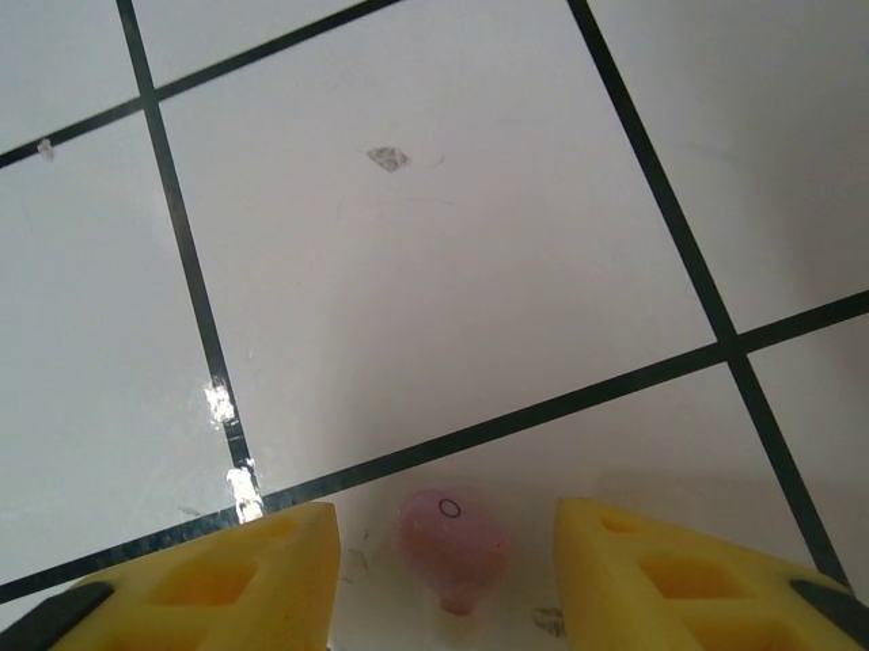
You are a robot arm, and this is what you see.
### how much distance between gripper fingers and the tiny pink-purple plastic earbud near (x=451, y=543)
0.4 cm.

